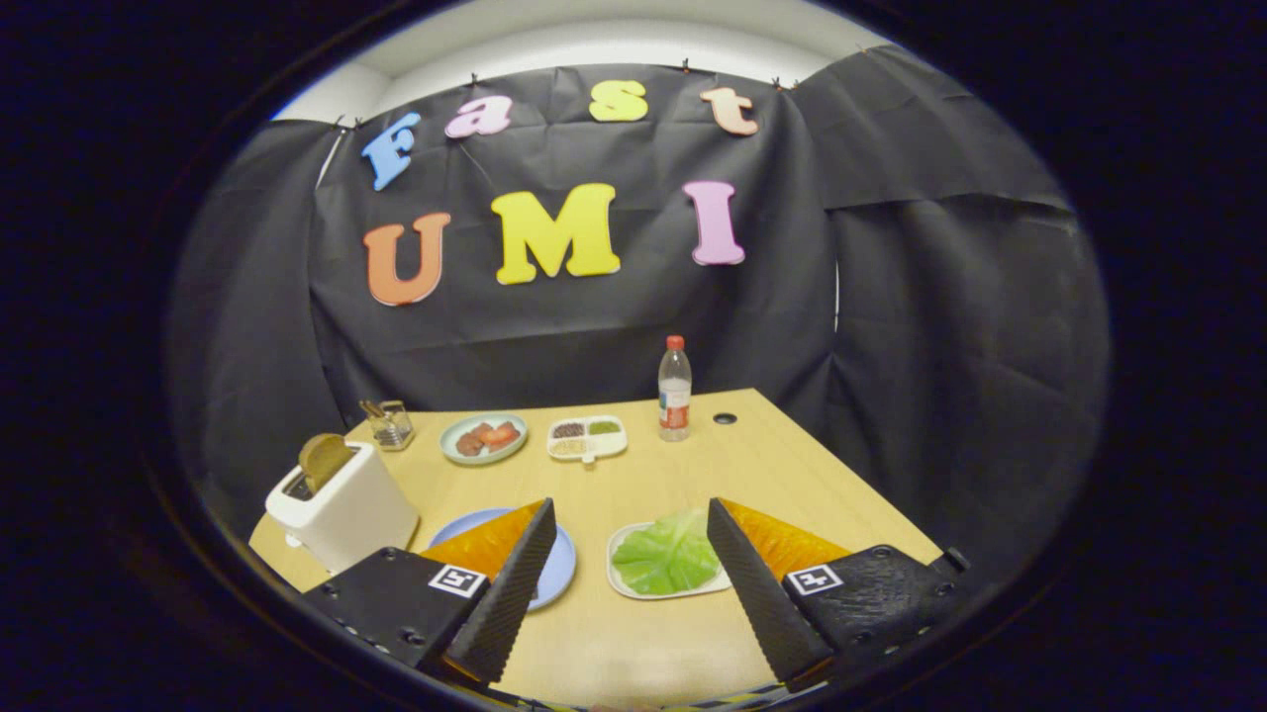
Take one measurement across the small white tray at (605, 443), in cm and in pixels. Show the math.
True size ≈ 16.7 cm
Edges: (545, 443), (627, 436)
Size in pixels = sqrt((627 - 545)^2 + (443 - 436)^2) = 82 px
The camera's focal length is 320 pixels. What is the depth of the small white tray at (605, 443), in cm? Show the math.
Depth = focal length * true size / size in pixels = 320 * 16.7 / 82 = 65.2 cm
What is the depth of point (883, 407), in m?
0.74
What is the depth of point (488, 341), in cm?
84.6
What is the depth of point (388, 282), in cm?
71.2
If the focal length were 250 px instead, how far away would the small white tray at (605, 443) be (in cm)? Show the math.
Depth = focal length * true size / size in pixels = 250 * 16.7 / 82 = 50.9 cm
